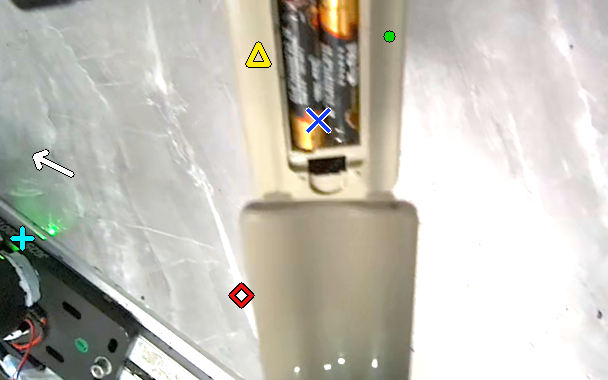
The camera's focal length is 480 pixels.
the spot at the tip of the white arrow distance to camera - 320 millimeters
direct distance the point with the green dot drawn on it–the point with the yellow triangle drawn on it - 35 millimeters
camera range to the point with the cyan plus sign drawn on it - 340 millimeters
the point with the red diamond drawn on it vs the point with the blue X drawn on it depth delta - 163 millimeters
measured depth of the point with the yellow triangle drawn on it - 125 millimeters
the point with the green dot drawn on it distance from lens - 124 millimeters
